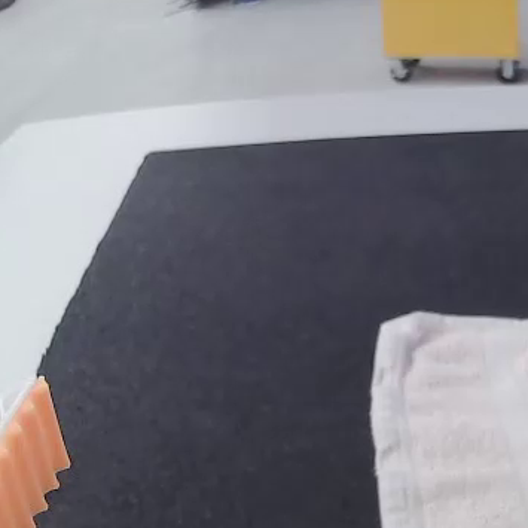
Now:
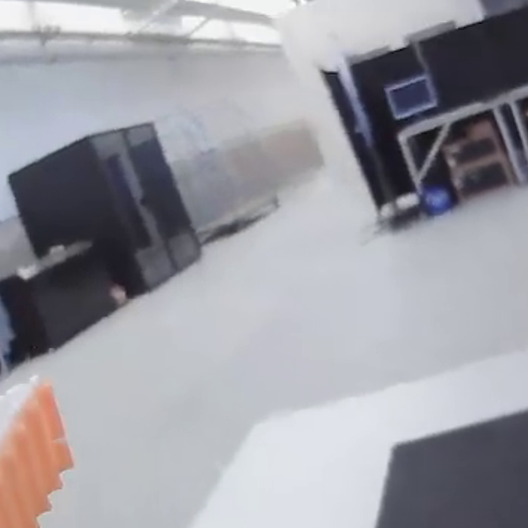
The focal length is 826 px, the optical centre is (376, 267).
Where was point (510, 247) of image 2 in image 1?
[309, 43]
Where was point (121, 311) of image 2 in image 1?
out of view
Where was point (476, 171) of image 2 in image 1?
out of view
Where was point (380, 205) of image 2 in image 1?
out of view
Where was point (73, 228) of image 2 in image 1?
out of view
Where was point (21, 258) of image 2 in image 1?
out of view
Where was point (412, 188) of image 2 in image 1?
out of view
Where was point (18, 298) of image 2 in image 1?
out of view
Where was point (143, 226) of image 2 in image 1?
out of view
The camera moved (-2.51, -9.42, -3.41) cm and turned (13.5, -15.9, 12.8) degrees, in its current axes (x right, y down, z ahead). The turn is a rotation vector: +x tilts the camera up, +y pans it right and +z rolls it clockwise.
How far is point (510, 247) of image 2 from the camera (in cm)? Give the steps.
In image 1: (309, 43)
Lens distortion: too large to triangulate
Depth by eye: about 440.8 cm
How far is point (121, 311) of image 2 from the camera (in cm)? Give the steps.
In image 1: out of view, so can't triangulate
Depth by eye: about 658.5 cm
